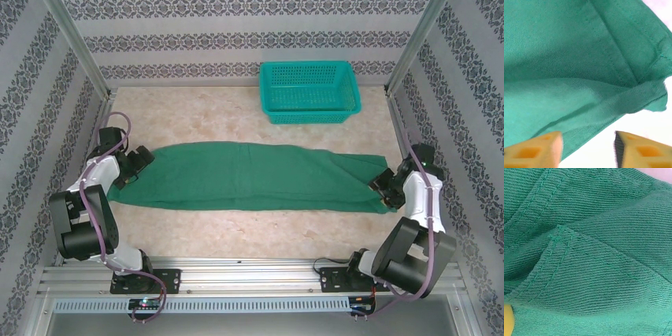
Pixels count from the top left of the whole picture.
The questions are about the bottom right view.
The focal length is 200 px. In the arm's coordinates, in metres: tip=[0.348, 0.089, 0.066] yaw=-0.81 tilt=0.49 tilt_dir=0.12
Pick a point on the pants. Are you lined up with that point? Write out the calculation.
Pants: pixel (602, 246)
Spot straight below the gripper: (607, 310)
Offset right in the picture ≈ -0.001 m
Offset up in the picture ≈ 0.031 m
Picture right, in the arm's axes = (cos(yaw), sin(yaw)) = (cos(-0.81), sin(-0.81)) = (0.689, -0.724)
Picture up, in the arm's axes = (-sin(yaw), cos(yaw)) = (0.724, 0.689)
Move = offset right · picture right + offset up · picture up = -0.001 · (0.689, -0.724) + 0.031 · (0.724, 0.689) = (0.022, 0.022) m
Target = tip + move = (0.348, 0.089) + (0.022, 0.022) = (0.370, 0.111) m
Length of the move = √(0.022² + 0.022²) = 0.031 m
Lined up (within 0.02 m)? 0.031 ≥ 0.02, so no
